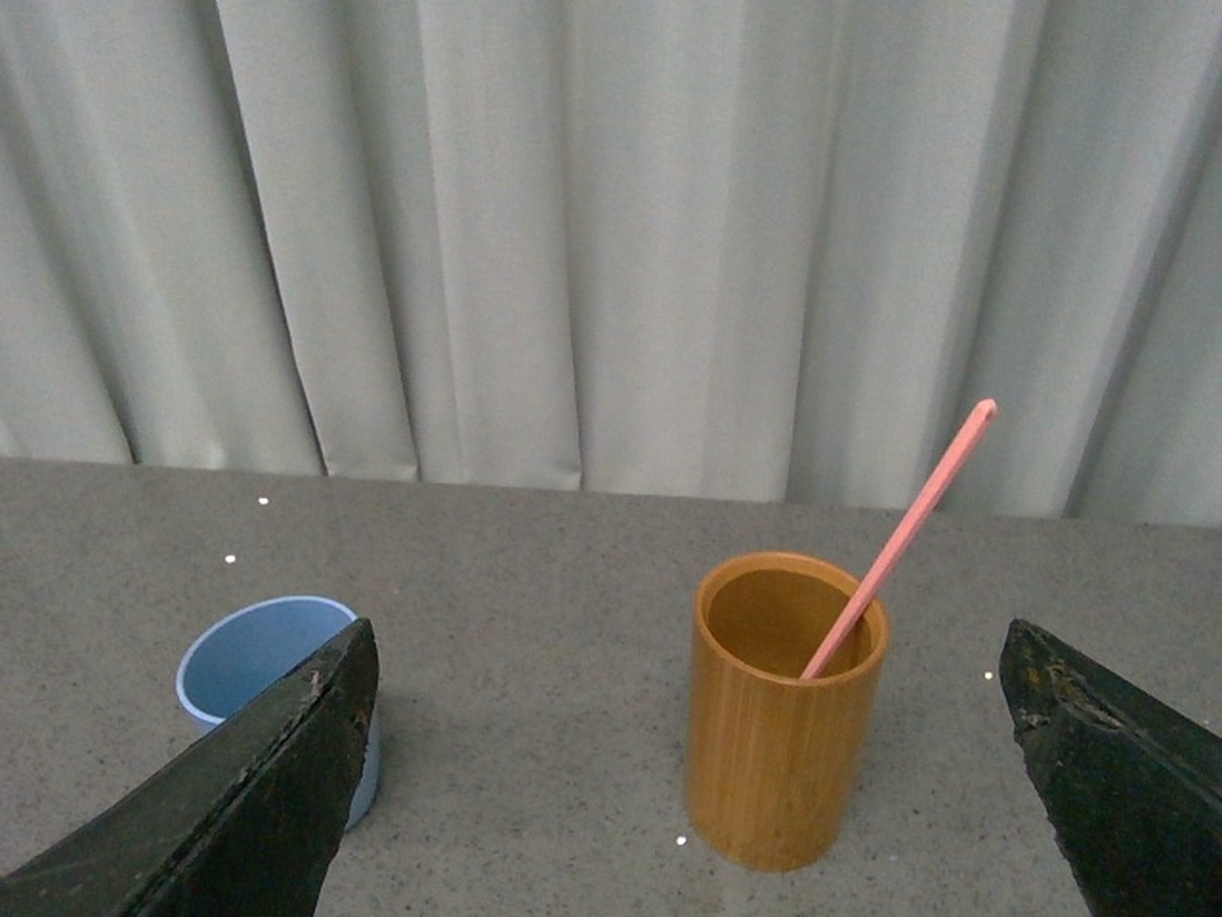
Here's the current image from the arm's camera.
what length is the cup at (774, 736)
In cm, please. No need to be exact. Use a full sentence.
=> The longest measurement of the cup at (774, 736) is around 15 cm.
I'm curious how wide the cup at (774, 736) is. In cm, please. No need to be exact. Use a full sentence.
=> From the image, the width of the cup at (774, 736) is estimated at 8 cm.
How far back from the lens is the cup at (774, 736) in cm? No need to be exact. Use a full sentence.
=> Seen from the camera, the cup at (774, 736) lies at a depth of 31 cm.
